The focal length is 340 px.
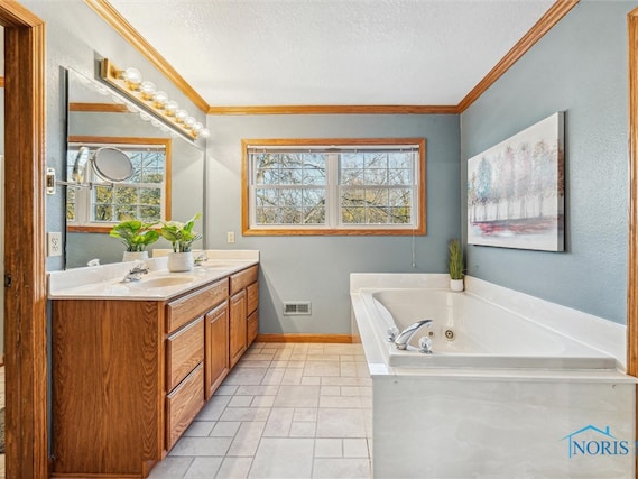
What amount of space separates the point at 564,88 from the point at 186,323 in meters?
2.39

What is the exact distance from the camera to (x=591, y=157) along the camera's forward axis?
1628 millimetres

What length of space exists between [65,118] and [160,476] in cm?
177

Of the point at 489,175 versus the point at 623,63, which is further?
the point at 489,175

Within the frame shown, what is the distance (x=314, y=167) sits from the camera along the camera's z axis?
343 cm

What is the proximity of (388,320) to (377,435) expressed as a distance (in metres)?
1.05

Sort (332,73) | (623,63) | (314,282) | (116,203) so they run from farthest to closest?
(314,282)
(332,73)
(116,203)
(623,63)

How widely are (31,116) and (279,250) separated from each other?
85.4 inches

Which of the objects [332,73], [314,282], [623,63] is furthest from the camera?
[314,282]

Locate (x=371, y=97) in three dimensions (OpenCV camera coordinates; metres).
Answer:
(0.48, -1.28, 3.06)

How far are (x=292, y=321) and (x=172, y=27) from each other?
254cm

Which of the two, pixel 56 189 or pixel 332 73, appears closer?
pixel 56 189

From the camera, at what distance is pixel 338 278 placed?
3.36 meters

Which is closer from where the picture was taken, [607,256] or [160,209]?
[607,256]

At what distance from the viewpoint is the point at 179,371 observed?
68.5 inches

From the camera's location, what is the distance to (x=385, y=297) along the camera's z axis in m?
3.06

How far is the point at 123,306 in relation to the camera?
1.56 m

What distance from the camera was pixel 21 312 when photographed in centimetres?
148

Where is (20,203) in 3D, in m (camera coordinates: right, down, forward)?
(-1.26, -0.15, 1.49)

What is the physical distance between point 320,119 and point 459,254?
73.3 inches

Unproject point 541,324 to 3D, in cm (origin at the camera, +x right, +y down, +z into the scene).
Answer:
(132, 50, 198)

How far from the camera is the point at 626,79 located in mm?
1425

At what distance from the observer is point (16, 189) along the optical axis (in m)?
1.48
